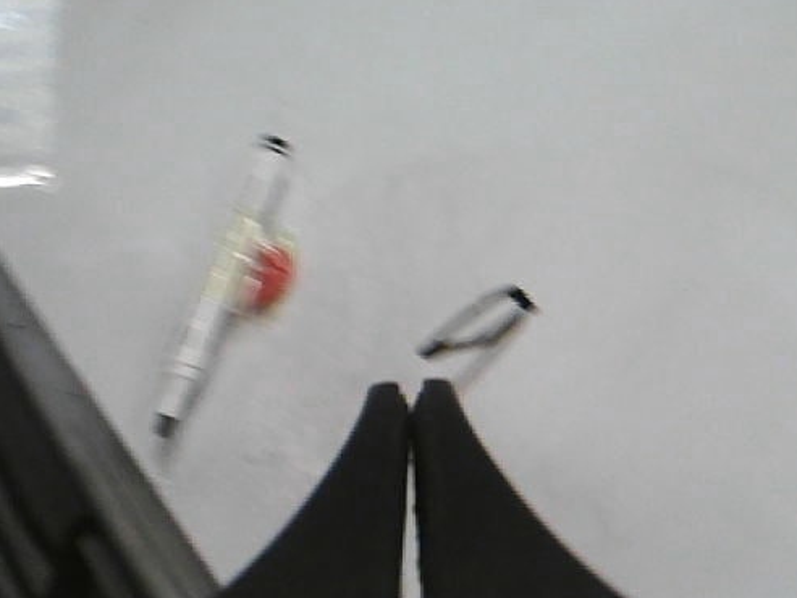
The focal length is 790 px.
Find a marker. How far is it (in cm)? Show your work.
Position in the image: (233, 283)
Edge pixels: (172, 433), (286, 143)
Apparent size = √((286 − 172)² + (433 − 143)²) = 312 px
Actual size ≈ 14.4 cm
Depth = focal length × actual size ÷ apparent size = 790 × 14.4 ÷ 312 = 36.5 cm
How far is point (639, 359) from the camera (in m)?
0.271
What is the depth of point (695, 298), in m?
0.277
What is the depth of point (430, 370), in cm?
29.4
